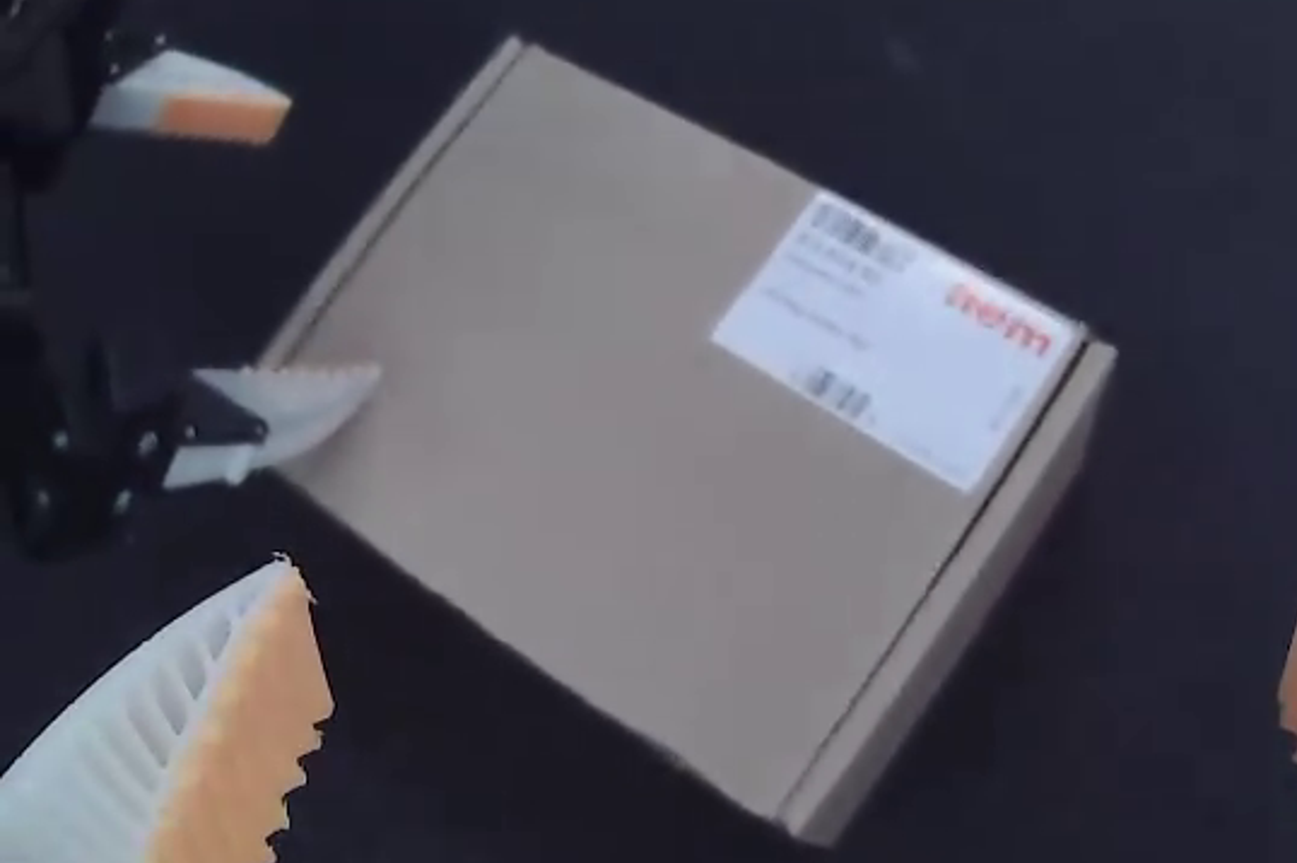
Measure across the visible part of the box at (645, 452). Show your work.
True size ≈ 12.4 cm
Edges: (515, 649), (820, 192)
Size in pixels = sqrt((820 - 515)^2 + (649 - 192)^2) = 549 px
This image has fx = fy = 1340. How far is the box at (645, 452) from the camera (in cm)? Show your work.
Depth = focal length * true size / size in pixels = 1340 * 12.4 / 549 = 30.3 cm
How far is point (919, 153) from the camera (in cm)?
42.0
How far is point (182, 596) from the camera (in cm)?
39.0
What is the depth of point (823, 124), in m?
0.429
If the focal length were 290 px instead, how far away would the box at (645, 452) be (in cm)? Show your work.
Depth = focal length * true size / size in pixels = 290 * 12.4 / 549 = 6.6 cm
